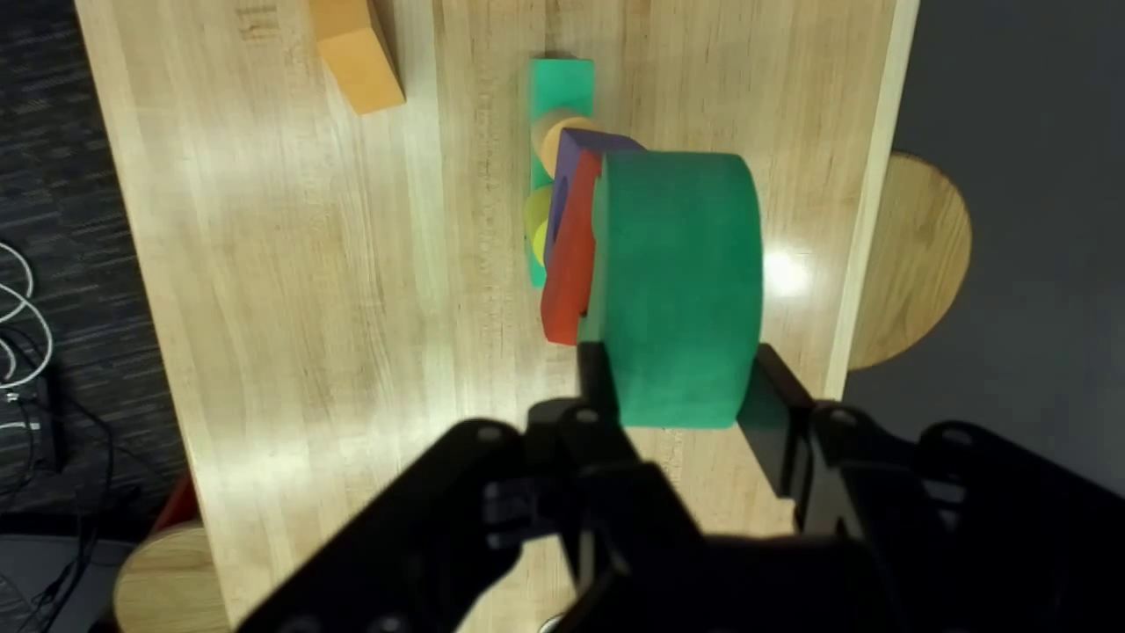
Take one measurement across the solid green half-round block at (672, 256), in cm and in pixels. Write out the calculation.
Real size ≈ 7.5 cm
Endpoints: (664, 427), (678, 152)
Size in pixels = √((678 − 664)² + (427 − 152)²) = 275 px
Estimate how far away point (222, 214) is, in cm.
50.0
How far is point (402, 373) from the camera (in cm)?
56.7
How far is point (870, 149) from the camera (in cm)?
54.9
